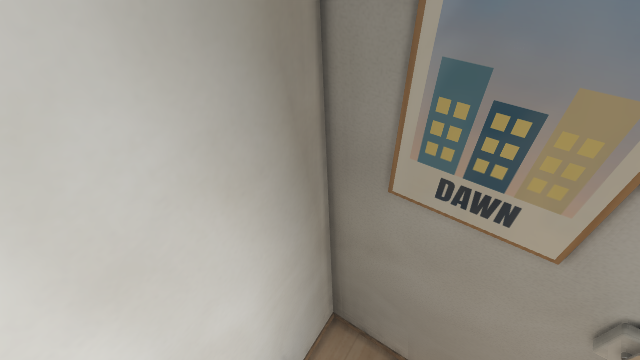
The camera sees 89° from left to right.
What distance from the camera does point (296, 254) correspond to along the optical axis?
45.35 inches

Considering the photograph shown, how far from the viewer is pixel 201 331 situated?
819mm

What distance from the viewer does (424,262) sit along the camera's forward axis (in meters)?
1.118

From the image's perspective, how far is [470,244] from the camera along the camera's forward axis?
0.933 m

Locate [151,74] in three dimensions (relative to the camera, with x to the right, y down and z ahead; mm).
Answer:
(-235, -147, 454)

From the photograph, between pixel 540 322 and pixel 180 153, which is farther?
pixel 540 322

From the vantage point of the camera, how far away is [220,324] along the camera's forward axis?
88.7 centimetres

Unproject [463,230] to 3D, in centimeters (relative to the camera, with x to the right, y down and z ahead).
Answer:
(40.3, 14.2, 91.3)

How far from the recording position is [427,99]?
69.5cm

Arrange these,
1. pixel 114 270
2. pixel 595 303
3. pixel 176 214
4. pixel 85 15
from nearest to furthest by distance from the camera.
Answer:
1. pixel 85 15
2. pixel 114 270
3. pixel 176 214
4. pixel 595 303

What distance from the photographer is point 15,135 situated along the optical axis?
0.353 m

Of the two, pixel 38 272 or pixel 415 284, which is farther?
pixel 415 284

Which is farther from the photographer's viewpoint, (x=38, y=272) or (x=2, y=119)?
(x=38, y=272)

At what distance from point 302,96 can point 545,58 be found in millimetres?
490

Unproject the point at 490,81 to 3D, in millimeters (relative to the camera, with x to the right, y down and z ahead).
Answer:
(314, -181, 599)

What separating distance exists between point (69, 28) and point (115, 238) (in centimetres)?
30.1

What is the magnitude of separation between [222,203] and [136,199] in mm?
201

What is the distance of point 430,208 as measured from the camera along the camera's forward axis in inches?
35.60

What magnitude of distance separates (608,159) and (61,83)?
829mm

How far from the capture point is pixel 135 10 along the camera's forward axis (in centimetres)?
40.6

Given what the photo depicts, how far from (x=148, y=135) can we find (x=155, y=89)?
0.227 ft

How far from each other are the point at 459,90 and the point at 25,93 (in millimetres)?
665

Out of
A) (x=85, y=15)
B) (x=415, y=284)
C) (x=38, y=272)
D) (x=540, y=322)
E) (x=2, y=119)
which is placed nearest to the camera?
(x=2, y=119)
